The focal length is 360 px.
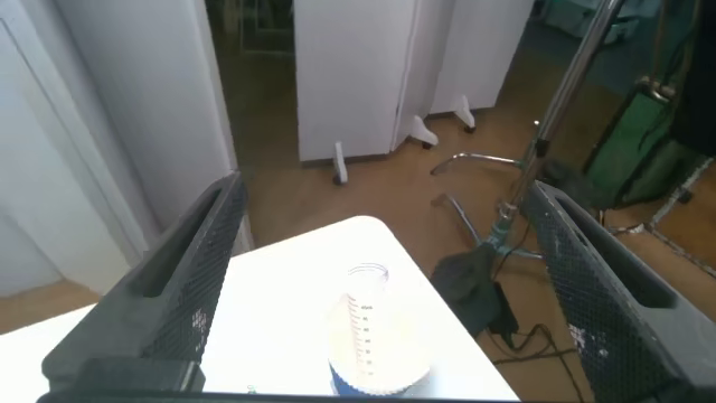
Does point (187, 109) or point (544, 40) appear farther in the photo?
point (544, 40)

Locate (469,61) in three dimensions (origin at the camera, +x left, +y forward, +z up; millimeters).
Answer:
(-540, 1711, 681)

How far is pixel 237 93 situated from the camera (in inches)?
75.48

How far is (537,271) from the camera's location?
50.06 inches

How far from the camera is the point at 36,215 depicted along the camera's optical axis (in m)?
0.833

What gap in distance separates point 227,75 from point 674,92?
1.987m

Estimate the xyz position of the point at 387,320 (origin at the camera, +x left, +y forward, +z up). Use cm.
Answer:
(-2.2, 24.3, -7.7)

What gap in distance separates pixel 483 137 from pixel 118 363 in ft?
6.263

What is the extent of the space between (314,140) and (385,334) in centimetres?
127.1

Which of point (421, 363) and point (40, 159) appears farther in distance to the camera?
point (40, 159)

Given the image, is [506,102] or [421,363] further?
[506,102]

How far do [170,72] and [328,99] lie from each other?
63.8 centimetres

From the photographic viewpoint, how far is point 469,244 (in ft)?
4.350

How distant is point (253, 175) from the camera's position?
4.885 feet

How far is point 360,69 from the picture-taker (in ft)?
4.238

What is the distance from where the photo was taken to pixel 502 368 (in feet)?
3.375

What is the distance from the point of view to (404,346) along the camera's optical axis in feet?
0.758
